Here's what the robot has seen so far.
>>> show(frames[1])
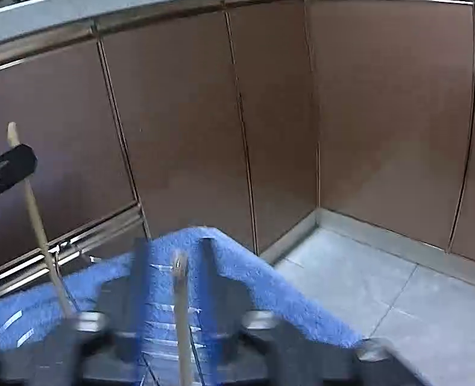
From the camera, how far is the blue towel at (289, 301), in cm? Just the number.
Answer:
36.7
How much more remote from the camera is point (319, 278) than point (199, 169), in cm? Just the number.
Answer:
28.8
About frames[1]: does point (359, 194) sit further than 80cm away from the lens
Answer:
yes
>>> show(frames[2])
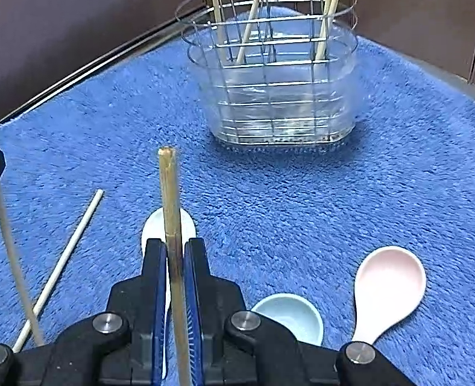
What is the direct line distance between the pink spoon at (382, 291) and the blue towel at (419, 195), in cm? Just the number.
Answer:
10.4
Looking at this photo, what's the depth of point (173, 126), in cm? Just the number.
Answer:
39.1
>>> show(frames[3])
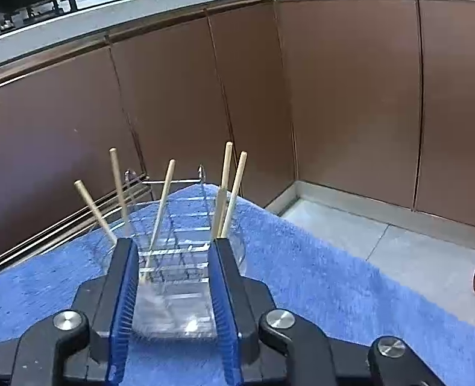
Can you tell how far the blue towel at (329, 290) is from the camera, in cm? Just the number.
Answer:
41.6
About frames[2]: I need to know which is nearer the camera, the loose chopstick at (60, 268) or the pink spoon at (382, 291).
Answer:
pink spoon
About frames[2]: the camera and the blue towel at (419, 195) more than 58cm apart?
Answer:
no
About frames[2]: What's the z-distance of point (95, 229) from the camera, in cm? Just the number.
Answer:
31.5
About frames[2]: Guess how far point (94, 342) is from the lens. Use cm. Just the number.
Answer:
7.2
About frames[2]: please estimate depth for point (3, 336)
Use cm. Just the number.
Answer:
24.7
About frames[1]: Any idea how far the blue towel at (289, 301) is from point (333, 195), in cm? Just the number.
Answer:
81.0
